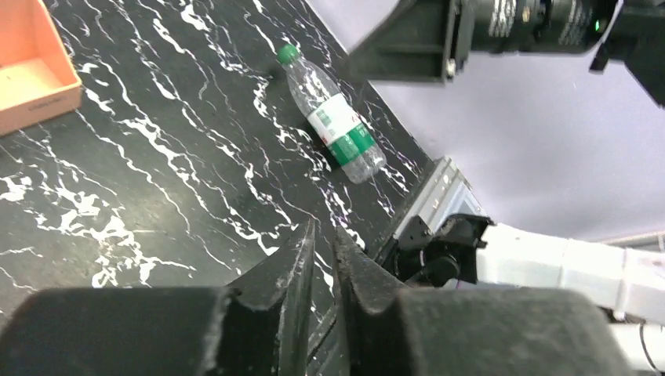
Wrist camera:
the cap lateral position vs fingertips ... 6 centimetres to the left.
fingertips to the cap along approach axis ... 39 centimetres.
